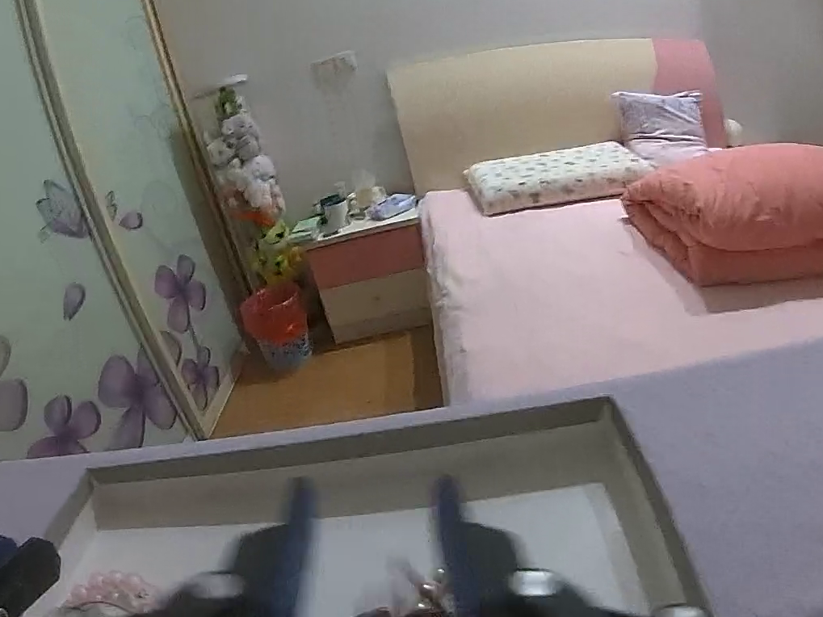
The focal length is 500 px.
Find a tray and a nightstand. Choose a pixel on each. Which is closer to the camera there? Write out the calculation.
Tray: pixel (562, 476), depth ≈ 22.7 cm
Nightstand: pixel (369, 268), depth ≈ 182.1 cm
Compare the depths: 22.7 < 182.1
Closer to the camera: tray
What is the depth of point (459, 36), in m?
1.633
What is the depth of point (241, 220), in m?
1.914
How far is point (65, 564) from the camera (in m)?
0.245
